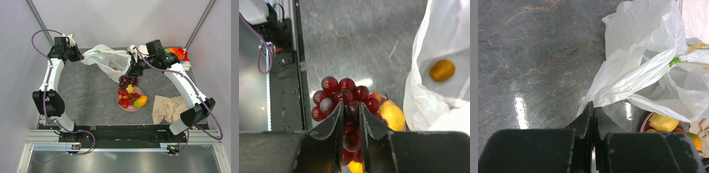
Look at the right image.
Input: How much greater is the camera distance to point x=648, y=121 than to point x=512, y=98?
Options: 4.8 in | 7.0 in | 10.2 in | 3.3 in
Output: 4.8 in
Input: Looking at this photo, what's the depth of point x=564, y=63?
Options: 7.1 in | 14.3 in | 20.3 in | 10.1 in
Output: 14.3 in
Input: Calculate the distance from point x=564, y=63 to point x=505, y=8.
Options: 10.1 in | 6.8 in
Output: 6.8 in
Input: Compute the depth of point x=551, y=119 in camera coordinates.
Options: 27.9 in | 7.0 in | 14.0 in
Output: 14.0 in
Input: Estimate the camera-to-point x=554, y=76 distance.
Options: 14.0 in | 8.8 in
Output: 14.0 in
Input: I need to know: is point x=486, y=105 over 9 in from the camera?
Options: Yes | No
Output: Yes
